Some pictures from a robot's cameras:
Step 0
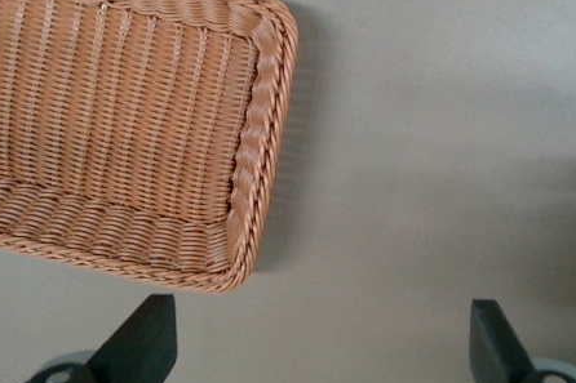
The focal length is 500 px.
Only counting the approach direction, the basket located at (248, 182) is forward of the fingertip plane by 10.2 inches.
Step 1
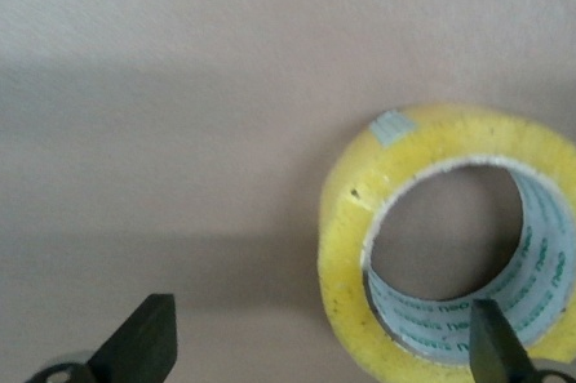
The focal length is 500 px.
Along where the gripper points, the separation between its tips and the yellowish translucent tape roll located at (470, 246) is 2.4 inches.
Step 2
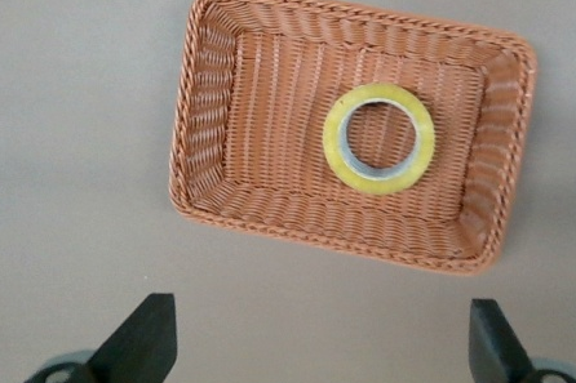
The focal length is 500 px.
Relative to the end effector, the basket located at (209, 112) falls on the left.
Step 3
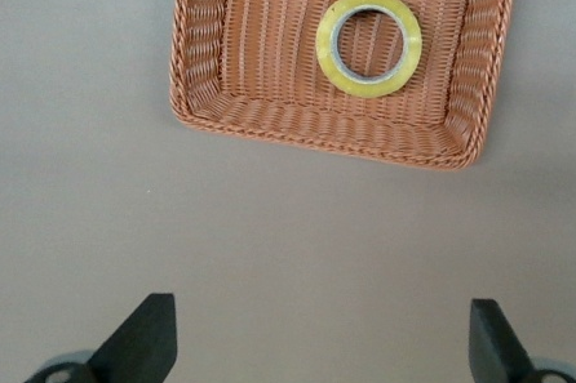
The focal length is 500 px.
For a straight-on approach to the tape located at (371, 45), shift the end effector 1.1 inches to the right and 5.2 inches up.
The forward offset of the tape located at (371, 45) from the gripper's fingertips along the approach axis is 16.9 inches.
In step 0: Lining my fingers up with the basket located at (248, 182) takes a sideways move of 3.2 inches to the left.
